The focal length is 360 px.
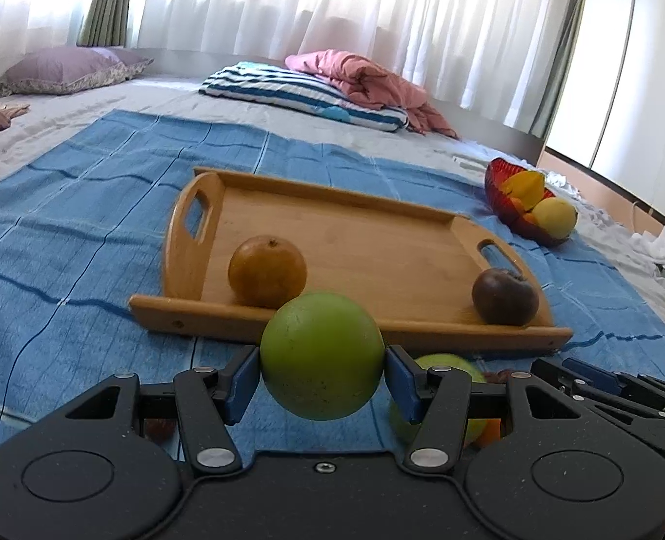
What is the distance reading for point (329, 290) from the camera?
0.972ft

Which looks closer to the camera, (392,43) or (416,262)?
(416,262)

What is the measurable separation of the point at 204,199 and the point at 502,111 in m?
1.860

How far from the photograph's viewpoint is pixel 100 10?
3.297 ft

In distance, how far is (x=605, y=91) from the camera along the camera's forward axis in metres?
1.140

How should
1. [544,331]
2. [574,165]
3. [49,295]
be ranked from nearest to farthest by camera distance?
[49,295] → [544,331] → [574,165]

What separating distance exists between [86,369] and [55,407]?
0.033 m

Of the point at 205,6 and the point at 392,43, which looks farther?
the point at 392,43

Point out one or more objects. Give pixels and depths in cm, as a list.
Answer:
- blue cloth (58, 229): 26.2 cm
- green fruit (321, 354): 13.0 cm
- wooden tray (351, 229): 39.9 cm
- dark brown fruit (504, 296): 28.6 cm
- orange fruit (267, 271): 22.9 cm

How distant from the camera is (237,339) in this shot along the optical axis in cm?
22.6

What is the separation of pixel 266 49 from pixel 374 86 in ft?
2.206

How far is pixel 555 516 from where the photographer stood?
39mm

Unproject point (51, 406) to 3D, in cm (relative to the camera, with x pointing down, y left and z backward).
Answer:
(7.2, 14.6, -13.7)

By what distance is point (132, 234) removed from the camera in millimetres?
287

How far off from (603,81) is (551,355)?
5.334 ft

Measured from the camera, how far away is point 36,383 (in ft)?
0.469

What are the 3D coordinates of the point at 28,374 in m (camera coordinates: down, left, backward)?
(0.059, 0.169, -0.144)

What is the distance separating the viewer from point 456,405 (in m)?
0.081
